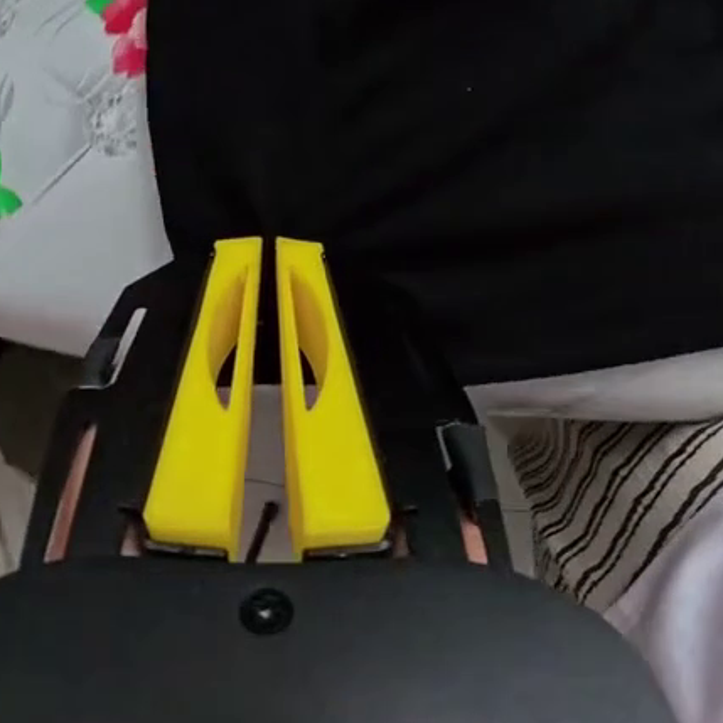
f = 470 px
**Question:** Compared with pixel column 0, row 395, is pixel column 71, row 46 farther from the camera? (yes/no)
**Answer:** no

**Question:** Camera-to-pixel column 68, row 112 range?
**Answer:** 19.2 centimeters or so.

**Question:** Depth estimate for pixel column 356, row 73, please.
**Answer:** Roughly 18.8 centimeters from the viewpoint.

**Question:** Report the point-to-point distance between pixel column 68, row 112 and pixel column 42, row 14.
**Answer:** Close to 7.1 centimeters.

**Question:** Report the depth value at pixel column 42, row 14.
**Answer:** 17.7 centimeters.

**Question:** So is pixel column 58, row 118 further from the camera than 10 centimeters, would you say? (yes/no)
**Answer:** yes

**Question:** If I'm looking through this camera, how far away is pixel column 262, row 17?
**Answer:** Estimated at 17.6 centimeters.

